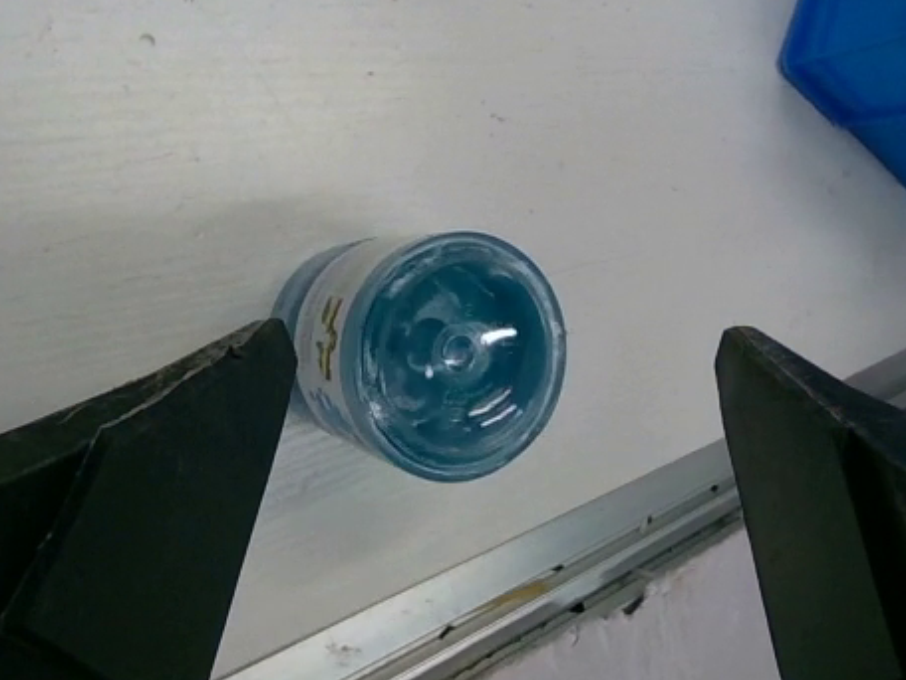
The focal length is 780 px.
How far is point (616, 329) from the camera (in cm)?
32.1
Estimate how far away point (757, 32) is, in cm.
37.6
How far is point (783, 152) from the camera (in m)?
0.385
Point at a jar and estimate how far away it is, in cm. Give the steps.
Location: (436, 356)
Edge pixels: (413, 238), (430, 480)
Apparent size = √((430 - 413)² + (480 - 238)²) = 243 px
Physical size ≈ 6.0 cm
Depth = focal length × physical size / apparent size = 780 × 6.0 / 243 = 19.3 cm
